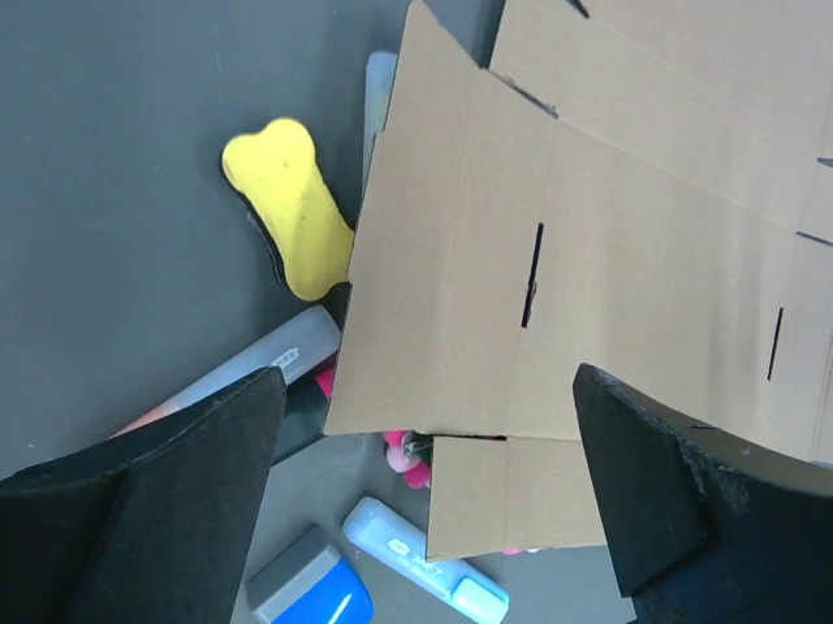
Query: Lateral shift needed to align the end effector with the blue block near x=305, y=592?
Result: Should be 54 mm to the left.
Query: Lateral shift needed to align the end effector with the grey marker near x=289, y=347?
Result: Should be 59 mm to the left.
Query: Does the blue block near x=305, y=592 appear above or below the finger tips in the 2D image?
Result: The blue block near x=305, y=592 appears below the finger tips in the 2D image.
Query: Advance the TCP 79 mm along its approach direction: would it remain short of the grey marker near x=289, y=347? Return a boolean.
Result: False
